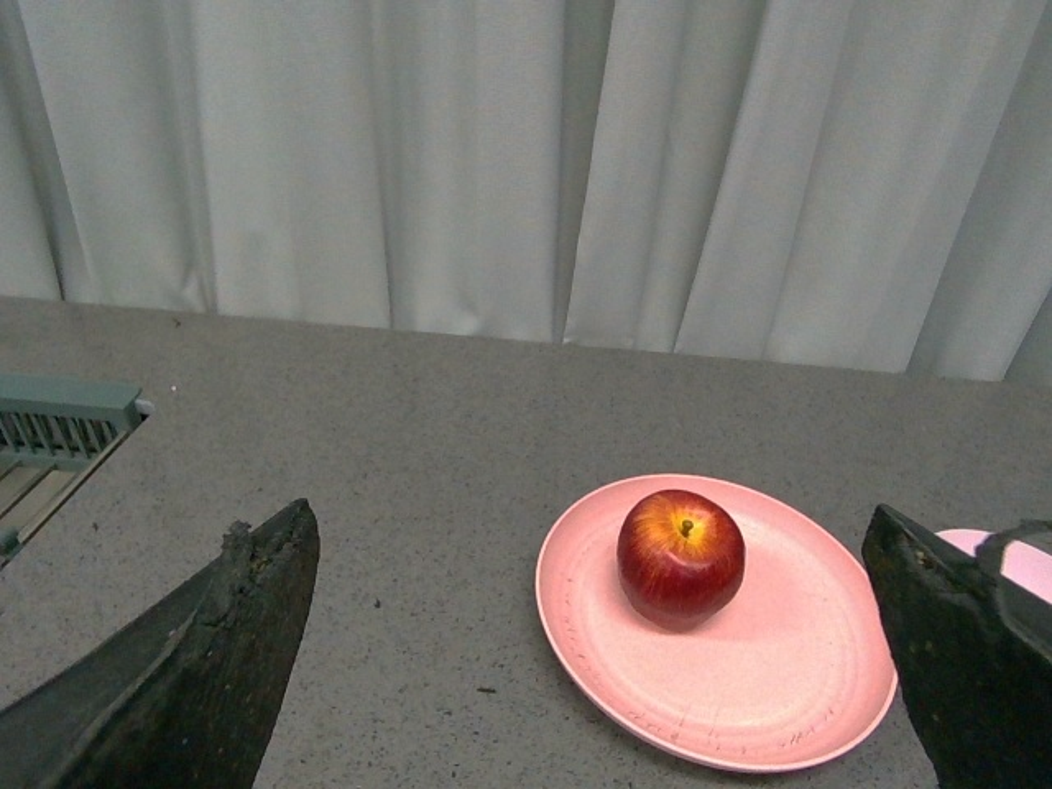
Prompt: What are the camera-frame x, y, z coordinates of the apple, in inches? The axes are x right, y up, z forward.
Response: [3.7, -3.3, 15.5]

